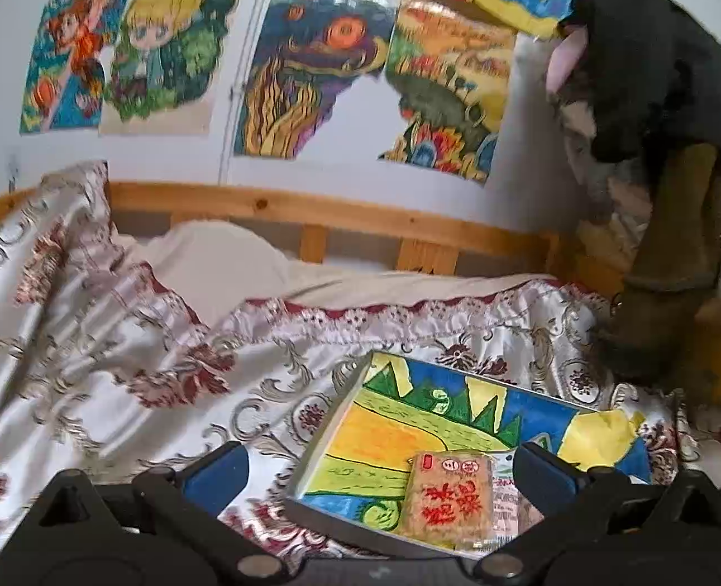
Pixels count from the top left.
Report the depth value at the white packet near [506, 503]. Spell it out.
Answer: Thirty-three centimetres
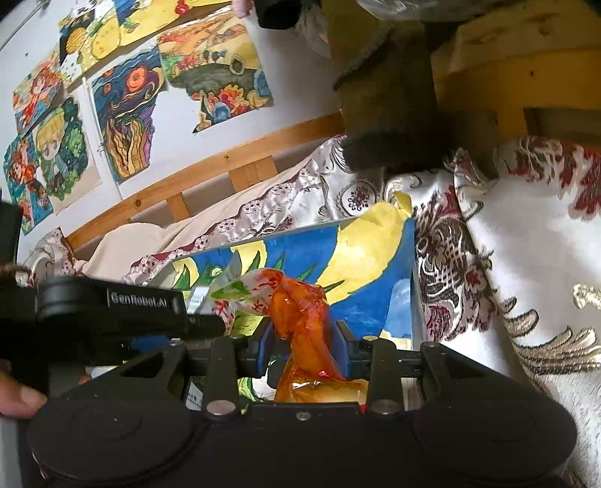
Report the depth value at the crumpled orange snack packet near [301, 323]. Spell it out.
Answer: Fourteen centimetres
